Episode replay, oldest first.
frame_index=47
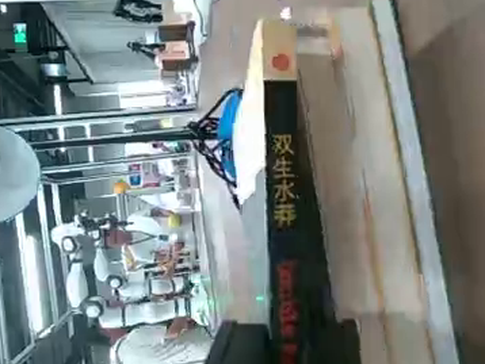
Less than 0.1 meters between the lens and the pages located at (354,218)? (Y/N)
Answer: N
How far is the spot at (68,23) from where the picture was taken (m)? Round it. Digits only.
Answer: 5.6
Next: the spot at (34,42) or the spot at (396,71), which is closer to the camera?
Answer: spot at (396,71)
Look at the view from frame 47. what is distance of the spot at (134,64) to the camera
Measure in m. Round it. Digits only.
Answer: 6.0
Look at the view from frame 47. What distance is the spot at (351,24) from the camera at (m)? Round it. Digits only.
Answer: 0.2
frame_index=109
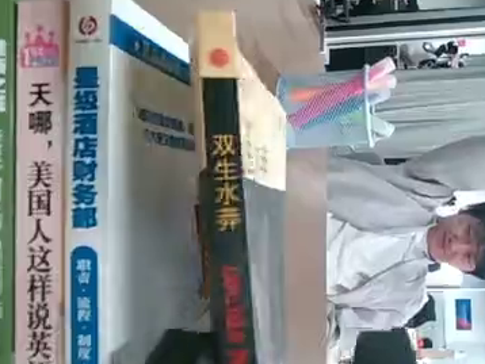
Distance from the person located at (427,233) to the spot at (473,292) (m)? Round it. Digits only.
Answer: 5.1
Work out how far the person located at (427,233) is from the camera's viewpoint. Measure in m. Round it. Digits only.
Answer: 1.3
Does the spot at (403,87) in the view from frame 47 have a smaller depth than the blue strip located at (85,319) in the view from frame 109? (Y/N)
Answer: N
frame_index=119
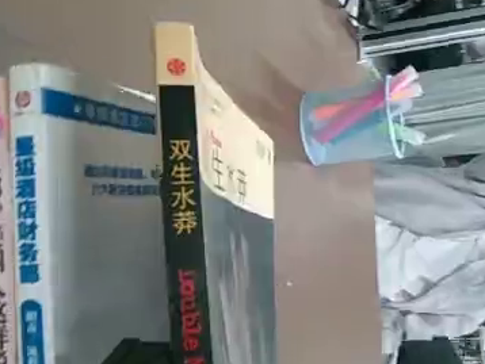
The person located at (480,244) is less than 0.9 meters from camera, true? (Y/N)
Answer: N
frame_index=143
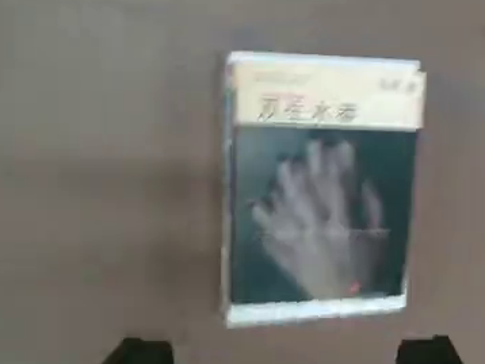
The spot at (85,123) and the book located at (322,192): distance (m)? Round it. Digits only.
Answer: 0.2
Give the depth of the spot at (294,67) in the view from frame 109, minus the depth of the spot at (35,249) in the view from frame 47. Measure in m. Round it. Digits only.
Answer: -3.7
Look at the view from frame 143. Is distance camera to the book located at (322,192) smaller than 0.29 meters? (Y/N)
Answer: N
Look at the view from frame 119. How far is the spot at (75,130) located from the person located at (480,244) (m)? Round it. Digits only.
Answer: 1.2
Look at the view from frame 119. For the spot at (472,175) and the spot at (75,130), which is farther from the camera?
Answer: spot at (472,175)
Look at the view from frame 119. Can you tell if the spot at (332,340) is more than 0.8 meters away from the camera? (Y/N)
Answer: N
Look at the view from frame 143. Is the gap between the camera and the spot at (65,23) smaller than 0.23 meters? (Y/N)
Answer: N
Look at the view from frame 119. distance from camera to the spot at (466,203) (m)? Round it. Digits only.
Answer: 1.2
